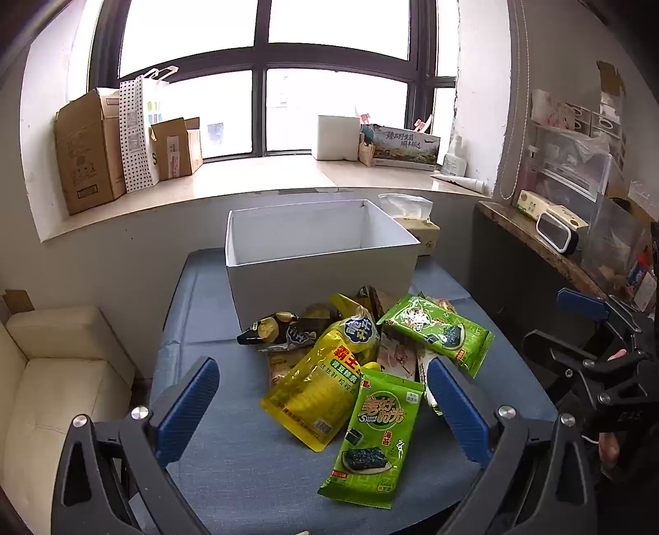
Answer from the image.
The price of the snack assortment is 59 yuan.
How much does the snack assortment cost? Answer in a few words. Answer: 59 yuan
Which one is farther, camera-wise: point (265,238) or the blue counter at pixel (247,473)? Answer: point (265,238)
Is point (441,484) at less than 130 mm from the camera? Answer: Nope.
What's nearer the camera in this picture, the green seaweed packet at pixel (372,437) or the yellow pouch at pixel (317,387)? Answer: green seaweed packet
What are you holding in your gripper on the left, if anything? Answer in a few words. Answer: Nothing
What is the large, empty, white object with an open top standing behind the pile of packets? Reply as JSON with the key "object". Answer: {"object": "box"}
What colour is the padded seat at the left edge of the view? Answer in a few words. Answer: Cream
